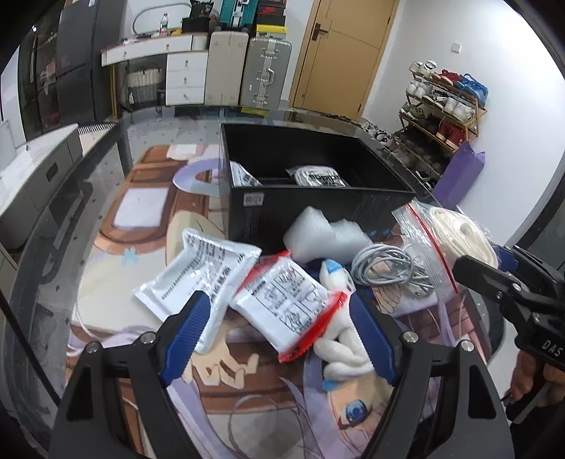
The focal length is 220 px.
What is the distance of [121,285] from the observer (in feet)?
0.449

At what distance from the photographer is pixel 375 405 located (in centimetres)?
11.3

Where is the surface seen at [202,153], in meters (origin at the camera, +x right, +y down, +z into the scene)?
(-0.116, -0.120, 0.289)

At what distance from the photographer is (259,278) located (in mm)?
142

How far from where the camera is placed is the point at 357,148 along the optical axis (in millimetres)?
253

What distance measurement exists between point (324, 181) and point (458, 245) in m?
0.165

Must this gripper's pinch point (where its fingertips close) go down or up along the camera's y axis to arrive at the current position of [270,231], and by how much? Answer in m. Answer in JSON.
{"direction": "up", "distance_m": 0.037}

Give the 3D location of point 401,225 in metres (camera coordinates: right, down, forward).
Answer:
(0.084, -0.007, 0.136)

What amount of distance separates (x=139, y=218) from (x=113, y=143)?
0.311m

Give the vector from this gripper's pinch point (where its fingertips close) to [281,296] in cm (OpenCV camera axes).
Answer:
(0.0, 0.4, 0.3)

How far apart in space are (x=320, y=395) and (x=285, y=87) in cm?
248.4

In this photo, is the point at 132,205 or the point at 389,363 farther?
the point at 132,205

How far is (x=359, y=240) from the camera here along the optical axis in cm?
17.2

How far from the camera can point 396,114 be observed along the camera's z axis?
178.8 cm

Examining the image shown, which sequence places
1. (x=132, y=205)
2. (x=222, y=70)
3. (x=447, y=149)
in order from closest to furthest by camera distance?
1. (x=132, y=205)
2. (x=447, y=149)
3. (x=222, y=70)

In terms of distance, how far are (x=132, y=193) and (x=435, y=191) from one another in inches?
63.98

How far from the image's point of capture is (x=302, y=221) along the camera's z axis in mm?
157

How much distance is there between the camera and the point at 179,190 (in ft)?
0.738

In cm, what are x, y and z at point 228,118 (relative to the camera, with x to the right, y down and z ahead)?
(-14.0, -30.7, 50.5)

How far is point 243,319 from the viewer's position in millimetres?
147

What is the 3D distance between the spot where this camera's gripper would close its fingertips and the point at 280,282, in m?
0.009

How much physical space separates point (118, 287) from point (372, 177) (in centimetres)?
28.1

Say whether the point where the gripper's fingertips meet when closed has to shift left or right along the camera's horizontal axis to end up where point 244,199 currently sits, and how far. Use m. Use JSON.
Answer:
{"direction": "left", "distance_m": 0.023}

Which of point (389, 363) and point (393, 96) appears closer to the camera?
point (389, 363)

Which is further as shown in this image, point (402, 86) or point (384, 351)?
point (402, 86)

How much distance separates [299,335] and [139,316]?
11.6 centimetres

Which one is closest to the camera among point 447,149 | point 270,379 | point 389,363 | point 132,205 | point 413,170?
point 389,363
